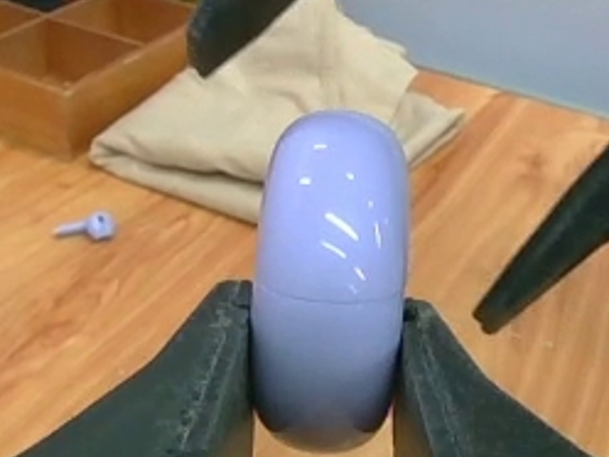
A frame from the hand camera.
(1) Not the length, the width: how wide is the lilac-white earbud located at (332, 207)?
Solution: about 0.019 metres
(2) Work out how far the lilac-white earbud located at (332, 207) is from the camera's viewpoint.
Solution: about 0.124 metres
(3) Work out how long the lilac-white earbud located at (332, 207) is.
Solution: about 0.045 metres
